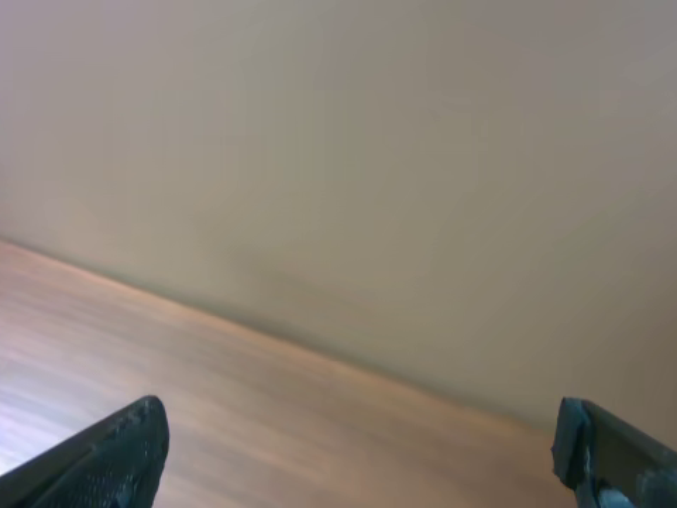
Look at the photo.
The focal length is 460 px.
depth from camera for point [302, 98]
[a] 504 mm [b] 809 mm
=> [a]
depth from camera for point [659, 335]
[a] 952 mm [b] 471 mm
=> [b]
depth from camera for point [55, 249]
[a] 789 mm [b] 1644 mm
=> [a]
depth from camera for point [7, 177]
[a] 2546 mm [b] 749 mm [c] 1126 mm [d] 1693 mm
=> [b]
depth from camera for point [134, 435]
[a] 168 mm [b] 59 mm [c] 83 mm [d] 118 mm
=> [c]
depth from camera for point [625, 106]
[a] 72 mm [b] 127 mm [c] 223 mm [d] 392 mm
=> [d]
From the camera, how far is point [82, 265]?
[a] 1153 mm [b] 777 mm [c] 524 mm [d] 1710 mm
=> [b]
